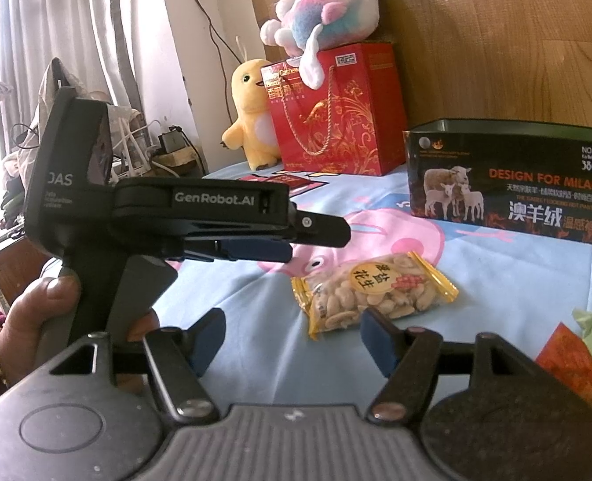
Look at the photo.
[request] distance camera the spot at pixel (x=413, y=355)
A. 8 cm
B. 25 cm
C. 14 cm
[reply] A. 8 cm
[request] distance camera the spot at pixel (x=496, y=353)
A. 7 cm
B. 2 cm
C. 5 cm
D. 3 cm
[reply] A. 7 cm
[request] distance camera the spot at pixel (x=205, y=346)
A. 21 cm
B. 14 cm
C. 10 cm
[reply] C. 10 cm
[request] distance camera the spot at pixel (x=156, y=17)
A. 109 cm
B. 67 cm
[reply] B. 67 cm
